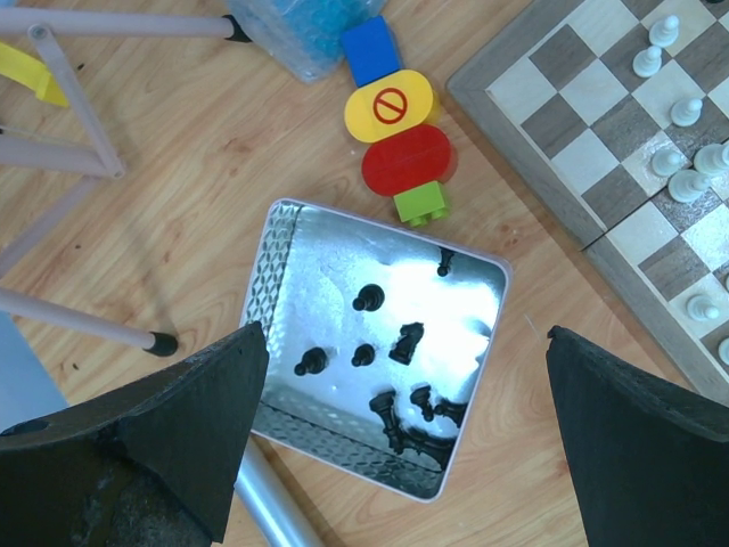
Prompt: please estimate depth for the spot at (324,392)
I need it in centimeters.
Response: ~39.6 cm.

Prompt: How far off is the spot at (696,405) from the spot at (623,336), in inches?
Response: ~10.5 in.

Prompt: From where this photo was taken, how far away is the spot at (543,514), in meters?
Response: ~0.349 m.

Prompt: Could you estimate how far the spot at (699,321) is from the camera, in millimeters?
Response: ~284 mm.

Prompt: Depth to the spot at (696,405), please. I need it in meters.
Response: ~0.084 m.

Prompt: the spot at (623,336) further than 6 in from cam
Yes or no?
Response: Yes.

